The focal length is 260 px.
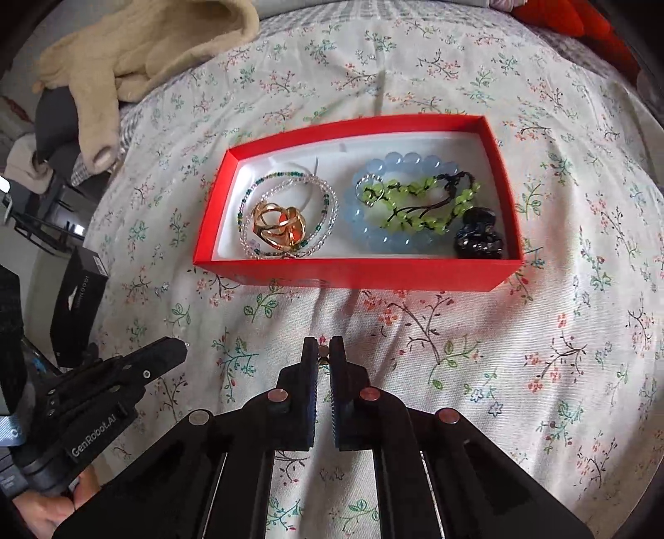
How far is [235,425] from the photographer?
2.56 inches

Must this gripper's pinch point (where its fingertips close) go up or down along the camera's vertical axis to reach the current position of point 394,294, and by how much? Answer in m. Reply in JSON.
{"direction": "up", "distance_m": 0.028}

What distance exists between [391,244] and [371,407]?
0.254ft

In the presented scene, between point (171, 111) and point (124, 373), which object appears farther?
point (171, 111)

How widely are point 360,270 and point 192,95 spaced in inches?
19.17

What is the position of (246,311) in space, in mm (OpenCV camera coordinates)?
(-59, 24, 185)

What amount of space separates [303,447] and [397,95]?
0.289 meters

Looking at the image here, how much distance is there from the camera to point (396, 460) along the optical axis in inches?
2.02

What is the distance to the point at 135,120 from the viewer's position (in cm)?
42.3

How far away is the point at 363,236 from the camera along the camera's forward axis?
12.9 cm

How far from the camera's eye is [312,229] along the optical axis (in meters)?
0.146

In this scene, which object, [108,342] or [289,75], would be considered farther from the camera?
[289,75]

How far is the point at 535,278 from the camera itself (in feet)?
0.401

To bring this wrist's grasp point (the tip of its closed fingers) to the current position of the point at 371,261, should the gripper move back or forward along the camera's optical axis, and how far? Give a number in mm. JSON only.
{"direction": "back", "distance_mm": 20}

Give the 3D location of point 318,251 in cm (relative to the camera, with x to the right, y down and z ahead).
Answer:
(-0.3, -1.5, 13.7)

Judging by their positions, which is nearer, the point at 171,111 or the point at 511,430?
the point at 511,430

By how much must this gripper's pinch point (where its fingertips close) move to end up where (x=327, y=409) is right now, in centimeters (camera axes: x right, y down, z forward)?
(0.0, 4.6, 2.0)

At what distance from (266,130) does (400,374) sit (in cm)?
26.4

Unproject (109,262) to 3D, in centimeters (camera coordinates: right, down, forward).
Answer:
(-30.9, -2.5, 27.0)

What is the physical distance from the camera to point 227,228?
16.3 centimetres

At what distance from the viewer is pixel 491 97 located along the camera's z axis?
184 millimetres

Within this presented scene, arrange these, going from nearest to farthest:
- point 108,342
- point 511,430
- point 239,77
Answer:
point 511,430
point 108,342
point 239,77

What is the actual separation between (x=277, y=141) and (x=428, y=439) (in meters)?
0.185

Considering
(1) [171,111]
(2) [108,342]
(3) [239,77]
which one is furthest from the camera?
(1) [171,111]

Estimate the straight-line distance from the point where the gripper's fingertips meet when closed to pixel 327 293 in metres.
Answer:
0.051

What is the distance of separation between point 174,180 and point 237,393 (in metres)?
0.259

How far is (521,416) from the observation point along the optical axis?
10.5cm
